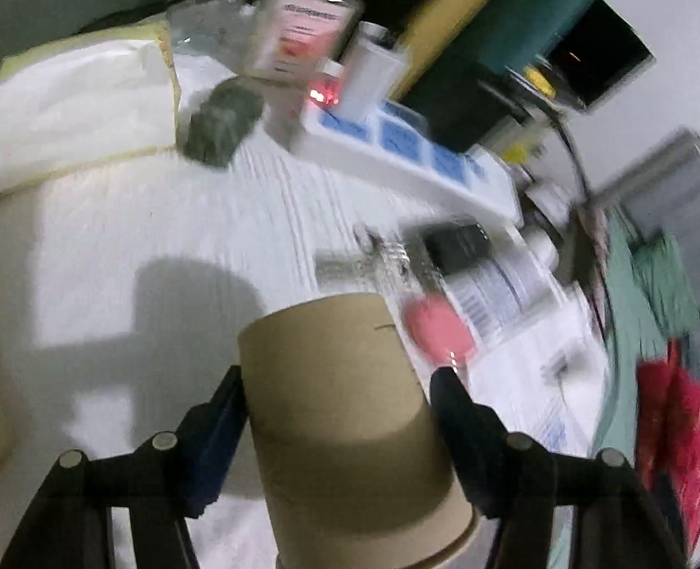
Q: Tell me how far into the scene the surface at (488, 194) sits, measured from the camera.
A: About 25.9 centimetres.
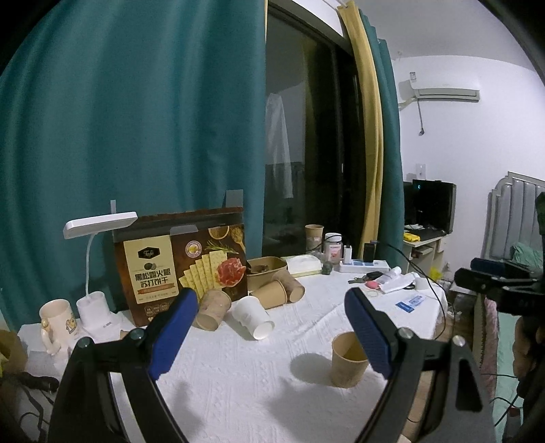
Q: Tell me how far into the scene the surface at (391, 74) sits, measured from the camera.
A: About 116.6 centimetres.
